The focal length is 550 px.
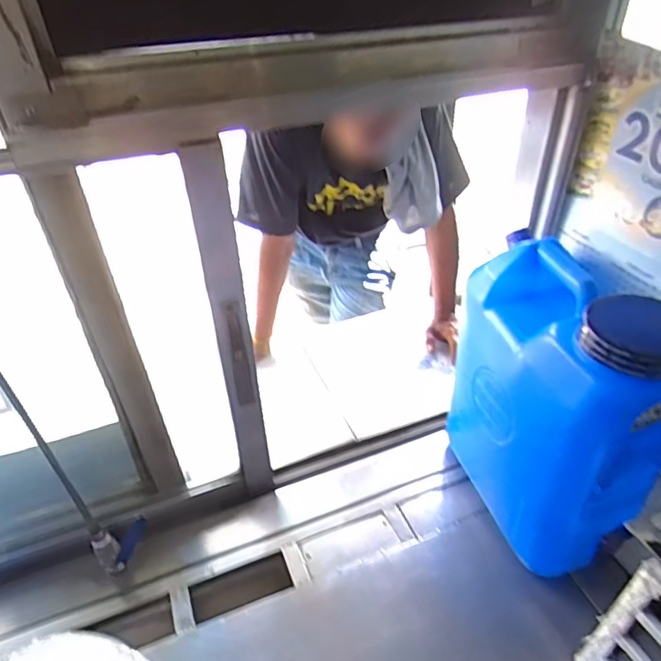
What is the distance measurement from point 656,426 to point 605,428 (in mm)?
69

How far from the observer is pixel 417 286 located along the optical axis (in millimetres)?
1508

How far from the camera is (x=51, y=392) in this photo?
4.454ft

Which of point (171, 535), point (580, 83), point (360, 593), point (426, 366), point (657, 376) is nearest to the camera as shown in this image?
point (657, 376)

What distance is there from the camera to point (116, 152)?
58.3 cm

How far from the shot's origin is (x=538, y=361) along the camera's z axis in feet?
2.14

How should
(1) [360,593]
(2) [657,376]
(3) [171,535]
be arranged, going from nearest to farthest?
(2) [657,376] < (1) [360,593] < (3) [171,535]

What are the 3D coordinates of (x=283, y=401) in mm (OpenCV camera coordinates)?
(-97, 148, 1142)

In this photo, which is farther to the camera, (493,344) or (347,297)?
(347,297)

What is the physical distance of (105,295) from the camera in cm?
67.1

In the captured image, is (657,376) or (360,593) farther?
(360,593)

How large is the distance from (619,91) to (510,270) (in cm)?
25.1

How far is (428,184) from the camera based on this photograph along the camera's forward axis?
1050 mm

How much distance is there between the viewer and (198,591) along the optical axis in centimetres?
82.8

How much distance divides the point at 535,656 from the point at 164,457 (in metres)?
0.61

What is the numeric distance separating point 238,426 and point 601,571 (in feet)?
2.00

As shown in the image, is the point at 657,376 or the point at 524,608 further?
the point at 524,608

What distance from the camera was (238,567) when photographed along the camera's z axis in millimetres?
856

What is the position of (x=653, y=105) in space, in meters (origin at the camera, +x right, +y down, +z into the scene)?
(0.376, -0.261, 0.633)

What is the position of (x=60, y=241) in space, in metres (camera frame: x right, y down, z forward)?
(-0.293, -0.096, 0.622)

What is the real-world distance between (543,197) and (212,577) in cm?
77.3

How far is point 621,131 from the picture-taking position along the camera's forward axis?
0.69 meters

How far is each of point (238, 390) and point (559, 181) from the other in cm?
56.2
